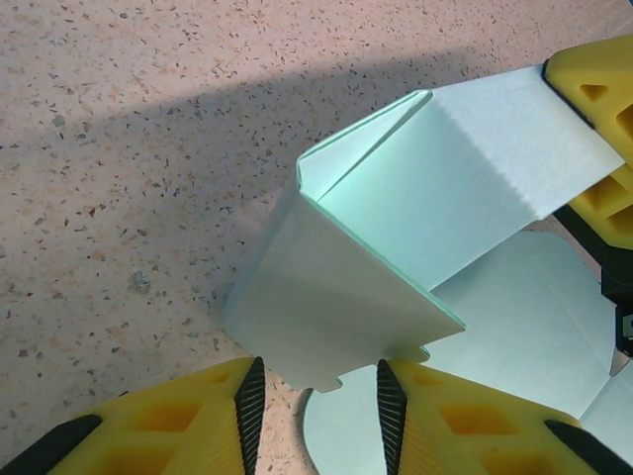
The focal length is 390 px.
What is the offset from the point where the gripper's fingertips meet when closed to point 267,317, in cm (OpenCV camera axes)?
(-1.6, -1.0, 2.5)

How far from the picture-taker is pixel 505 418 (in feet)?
0.210

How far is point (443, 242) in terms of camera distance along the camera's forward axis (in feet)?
0.293

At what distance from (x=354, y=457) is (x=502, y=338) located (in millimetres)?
108

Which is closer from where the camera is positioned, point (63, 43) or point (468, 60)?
point (63, 43)

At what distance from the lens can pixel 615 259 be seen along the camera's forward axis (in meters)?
0.121

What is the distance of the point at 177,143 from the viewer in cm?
16.6

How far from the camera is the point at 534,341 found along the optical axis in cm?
22.0

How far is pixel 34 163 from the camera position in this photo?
140 millimetres

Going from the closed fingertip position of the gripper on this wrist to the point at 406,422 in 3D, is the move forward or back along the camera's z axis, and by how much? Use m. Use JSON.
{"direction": "back", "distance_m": 0.021}

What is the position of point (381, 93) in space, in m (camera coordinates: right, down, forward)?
(0.039, -0.086, 0.231)

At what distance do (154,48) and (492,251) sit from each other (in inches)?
8.26

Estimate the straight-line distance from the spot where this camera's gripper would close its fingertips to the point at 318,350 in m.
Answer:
0.022

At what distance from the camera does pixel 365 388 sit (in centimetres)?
16.8

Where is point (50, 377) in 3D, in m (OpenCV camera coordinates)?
(-0.086, 0.045, 0.123)

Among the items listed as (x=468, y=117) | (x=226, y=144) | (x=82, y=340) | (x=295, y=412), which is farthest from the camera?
(x=226, y=144)

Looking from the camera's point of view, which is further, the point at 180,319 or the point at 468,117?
the point at 180,319

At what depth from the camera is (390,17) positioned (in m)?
0.259

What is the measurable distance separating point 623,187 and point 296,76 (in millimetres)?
156

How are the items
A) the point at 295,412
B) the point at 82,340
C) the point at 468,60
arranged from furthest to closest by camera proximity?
the point at 468,60 → the point at 295,412 → the point at 82,340

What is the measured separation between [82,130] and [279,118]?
0.087 metres

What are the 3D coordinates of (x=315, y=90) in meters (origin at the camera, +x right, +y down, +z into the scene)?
(-0.001, -0.080, 0.209)

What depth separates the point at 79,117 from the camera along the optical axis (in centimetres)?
15.2

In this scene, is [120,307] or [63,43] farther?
[63,43]

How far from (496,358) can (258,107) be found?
180 mm

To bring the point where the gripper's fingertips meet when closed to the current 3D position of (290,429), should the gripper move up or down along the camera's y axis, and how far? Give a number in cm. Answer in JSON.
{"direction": "down", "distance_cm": 4.1}

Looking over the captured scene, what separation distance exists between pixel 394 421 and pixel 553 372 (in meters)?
0.186
